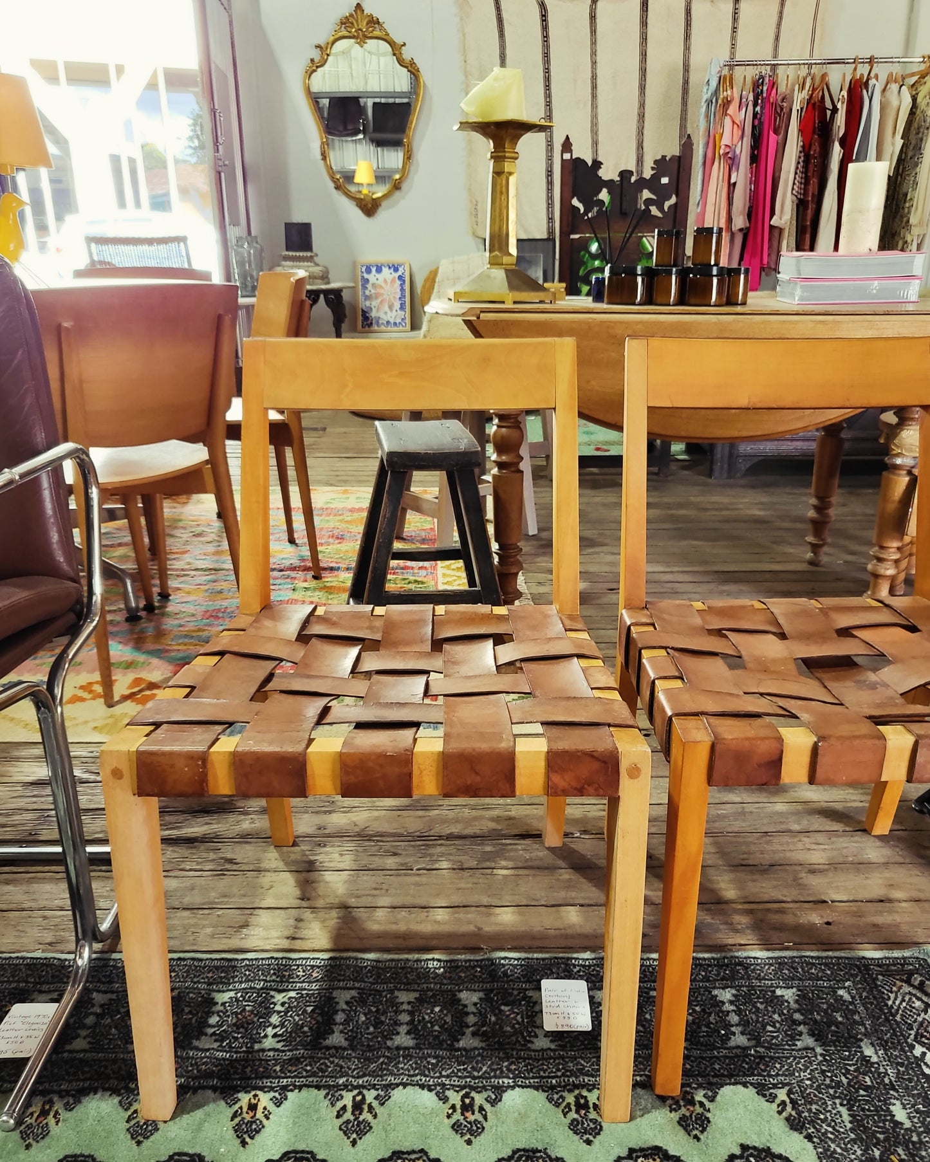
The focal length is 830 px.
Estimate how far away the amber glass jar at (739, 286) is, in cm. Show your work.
Opposite edges: (738, 266), (737, 306)
Physical size ≈ 8.5 cm
Size in the image = √((738 − 737)² + (306 − 266)²) = 40 px
Depth = focal length × physical size ÷ size in the image = 830 × 8.5 ÷ 40 = 176.4 cm
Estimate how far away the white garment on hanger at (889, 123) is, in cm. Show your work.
Opposite edges: (892, 75), (885, 160)
Physical size ≈ 42.2 cm
Size in the image = √((892 − 885)² + (160 − 75)²) = 85 px
Depth = focal length × physical size ÷ size in the image = 830 × 42.2 ÷ 85 = 412.1 cm
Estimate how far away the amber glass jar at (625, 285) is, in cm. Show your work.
Opposite edges: (605, 285), (652, 285)
Physical size ≈ 10.4 cm
Size in the image = 652 − 605 = 47 px
Depth = focal length × physical size ÷ size in the image = 830 × 10.4 ÷ 47 = 183.7 cm
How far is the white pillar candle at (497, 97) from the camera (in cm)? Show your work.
Opposite edges: (460, 106), (525, 107)
Physical size ≈ 13.6 cm
Size in the image = √((525 − 460)² + (107 − 106)²) = 65 px
Depth = focal length × physical size ÷ size in the image = 830 × 13.6 ÷ 65 = 173.7 cm
